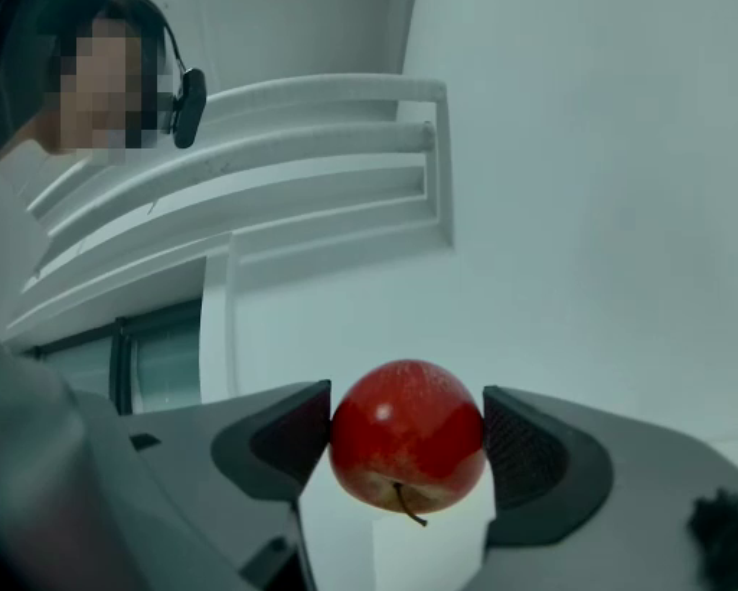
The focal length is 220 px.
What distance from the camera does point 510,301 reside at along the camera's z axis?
58.9 cm

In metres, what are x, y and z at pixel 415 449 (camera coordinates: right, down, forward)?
(0.015, 0.055, 0.068)

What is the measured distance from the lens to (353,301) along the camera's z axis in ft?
2.542

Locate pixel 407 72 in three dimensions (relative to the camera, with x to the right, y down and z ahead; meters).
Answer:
(0.148, -1.134, 0.775)

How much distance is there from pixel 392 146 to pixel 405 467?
980 millimetres

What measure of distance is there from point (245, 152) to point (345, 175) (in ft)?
1.370

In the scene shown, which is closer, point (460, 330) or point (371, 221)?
point (460, 330)

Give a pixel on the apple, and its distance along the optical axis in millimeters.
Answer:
(408, 428), 72 millimeters

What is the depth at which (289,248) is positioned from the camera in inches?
34.27

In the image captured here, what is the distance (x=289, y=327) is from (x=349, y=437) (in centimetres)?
71.4

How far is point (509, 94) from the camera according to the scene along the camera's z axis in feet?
1.091

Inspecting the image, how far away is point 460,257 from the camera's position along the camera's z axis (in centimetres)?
83.1

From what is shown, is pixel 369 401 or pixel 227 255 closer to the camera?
pixel 369 401

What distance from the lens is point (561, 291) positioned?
0.394 metres

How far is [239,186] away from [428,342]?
3.289 ft

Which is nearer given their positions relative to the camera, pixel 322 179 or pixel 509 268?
pixel 509 268

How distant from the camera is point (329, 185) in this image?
911mm

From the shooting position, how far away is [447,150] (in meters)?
0.692
